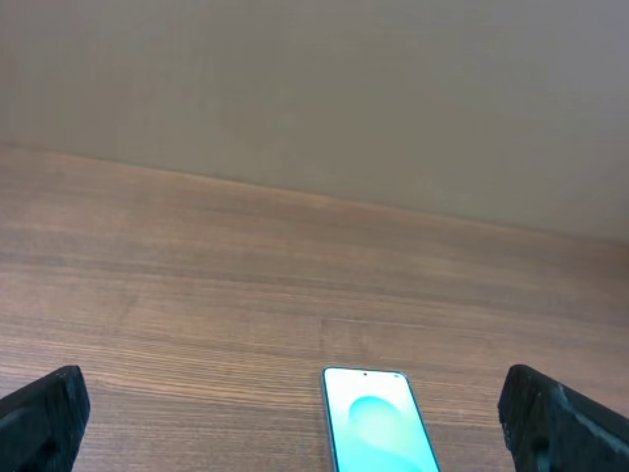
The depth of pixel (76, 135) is 56.4 centimetres.
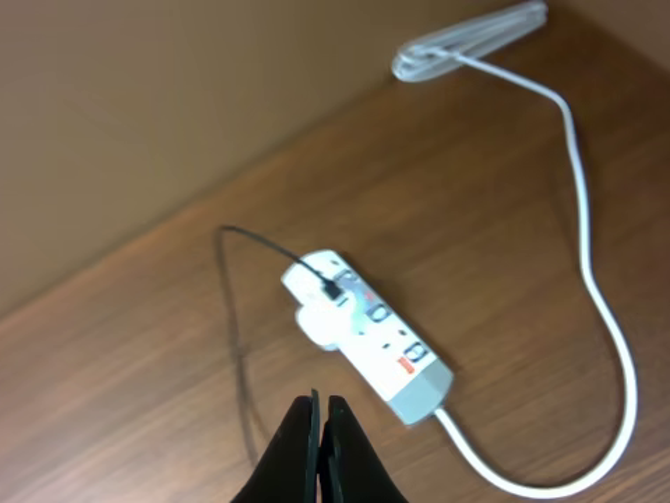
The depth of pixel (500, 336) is 45.2 centimetres.
